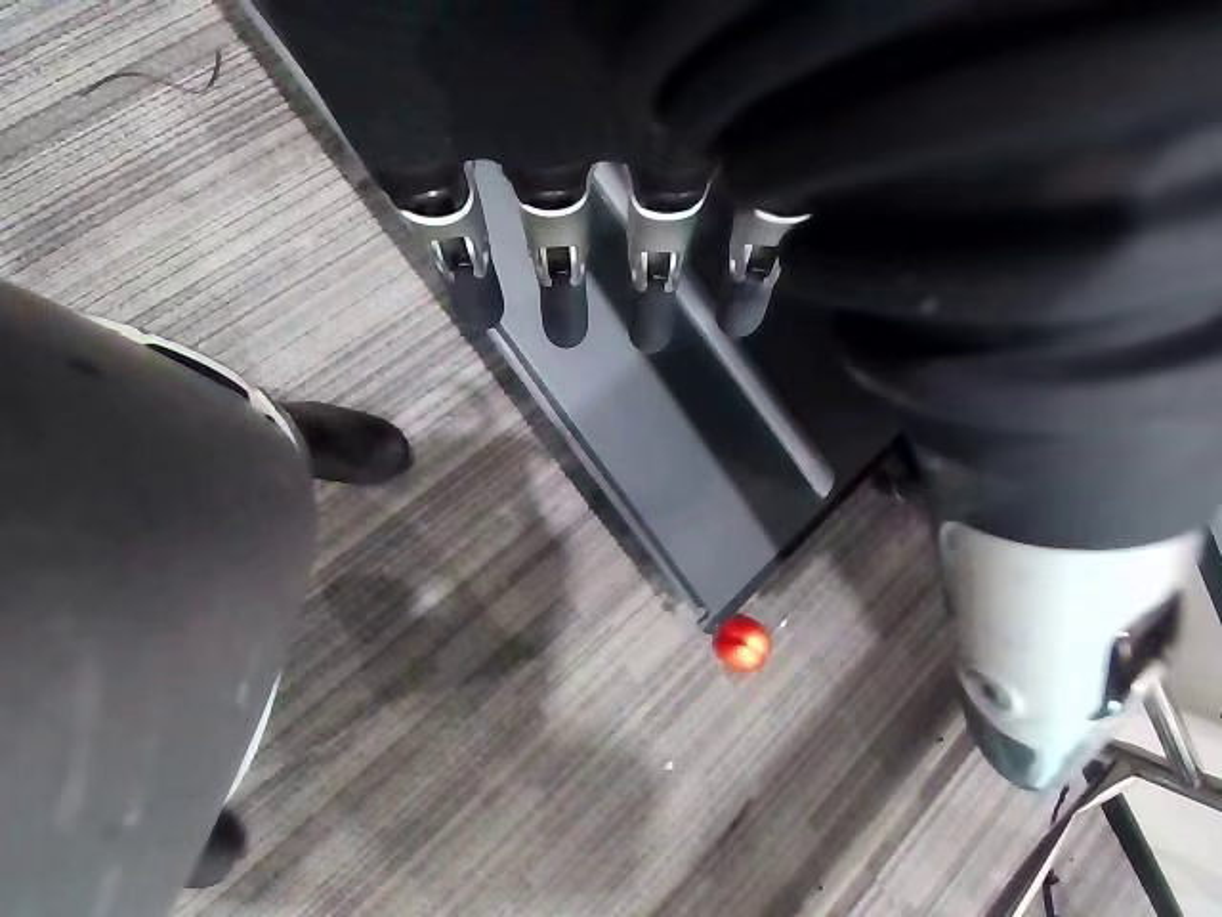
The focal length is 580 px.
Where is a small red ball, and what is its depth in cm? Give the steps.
Location: (743, 648)
Edges: (713, 644), (772, 644)
Size in pixels = 772 - 713 = 59 px
Physical size: about 6.6 cm
Depth = focal length * physical size / size in pixels = 580 * 6.6 / 59 = 64.9 cm
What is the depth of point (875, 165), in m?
0.054
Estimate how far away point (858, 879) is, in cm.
77.6
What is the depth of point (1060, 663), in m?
0.096
